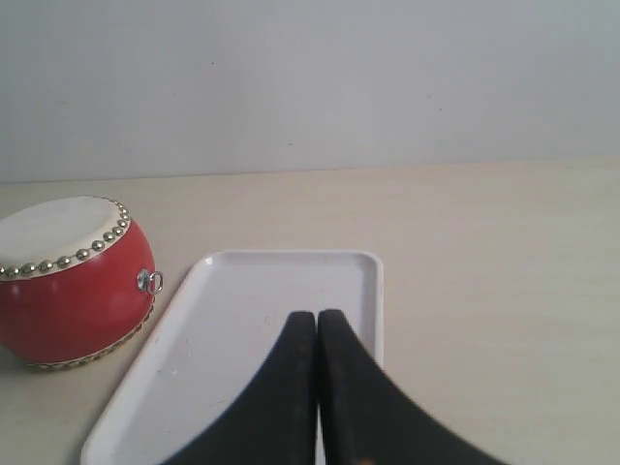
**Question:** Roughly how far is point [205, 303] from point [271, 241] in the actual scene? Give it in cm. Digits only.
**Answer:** 11

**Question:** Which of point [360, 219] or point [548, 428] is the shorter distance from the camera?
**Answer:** point [548, 428]

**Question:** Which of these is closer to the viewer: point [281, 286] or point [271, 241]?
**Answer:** point [281, 286]

